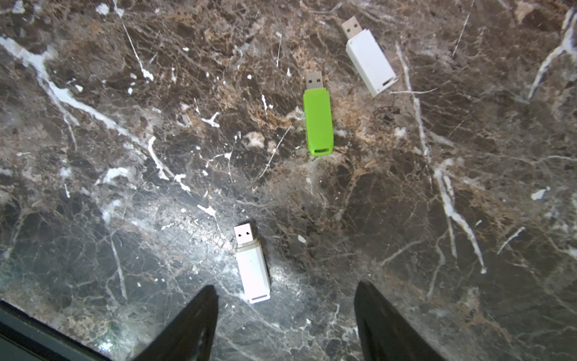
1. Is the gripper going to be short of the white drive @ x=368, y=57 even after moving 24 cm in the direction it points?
no
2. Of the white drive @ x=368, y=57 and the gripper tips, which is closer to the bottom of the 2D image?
the gripper tips
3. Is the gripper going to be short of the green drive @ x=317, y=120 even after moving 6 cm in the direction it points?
yes
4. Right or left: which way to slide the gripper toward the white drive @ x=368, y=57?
right
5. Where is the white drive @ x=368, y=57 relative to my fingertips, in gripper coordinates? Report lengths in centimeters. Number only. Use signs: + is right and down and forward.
[+5.6, -9.6, +10.2]
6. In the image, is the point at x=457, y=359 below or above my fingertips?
below
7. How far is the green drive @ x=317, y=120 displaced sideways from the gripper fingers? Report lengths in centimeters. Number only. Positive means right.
+2.0
